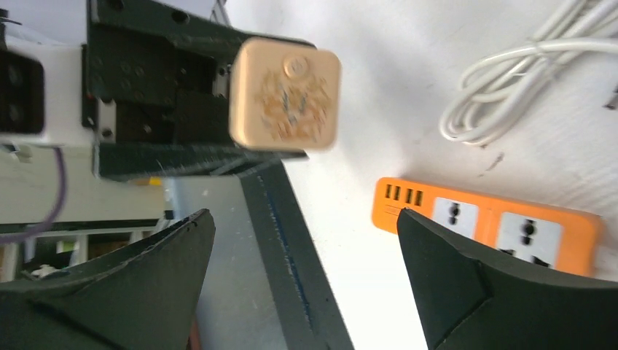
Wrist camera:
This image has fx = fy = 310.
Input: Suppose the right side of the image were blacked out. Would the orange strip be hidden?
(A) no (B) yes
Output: B
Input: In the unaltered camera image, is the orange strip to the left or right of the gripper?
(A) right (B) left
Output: A
